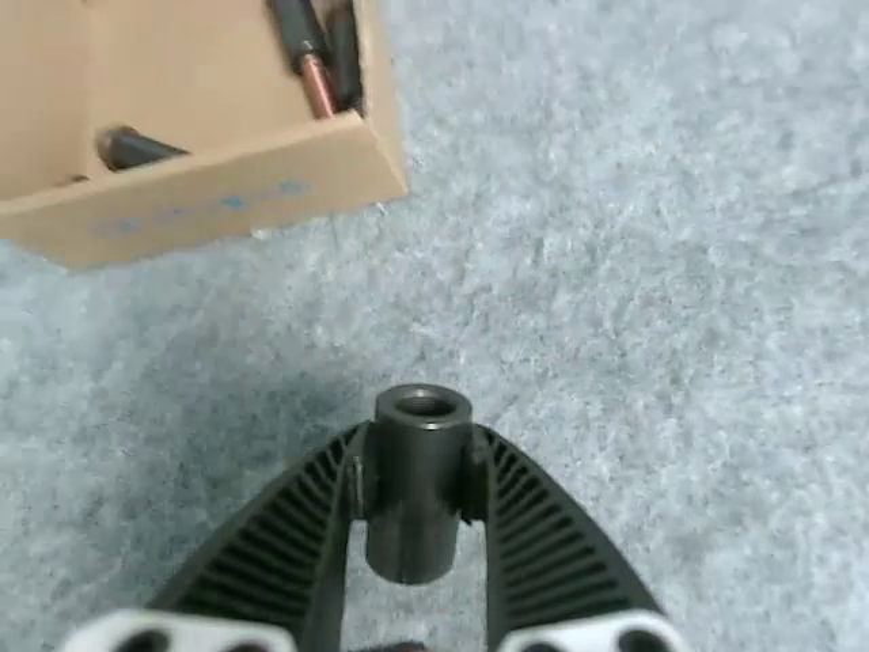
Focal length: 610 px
[request] Let me know whether the upright black sleeve exceeds 1 cm in width.
[reply] Yep.
[request] What is the maximum extent of the upright black sleeve? No need to be exact.
[reply] 4 cm.
[request] Tell me how far into the scene the box sits, measured from the camera. No need to be exact.
[reply] 22 cm.
[request] Let me know the depth of the upright black sleeve. No need to be exact.
[reply] 12 cm.
[request] Find the distance between the upright black sleeve at [417, 488] and the box at [204, 197]. No need to be exact.
[reply] 15 cm.
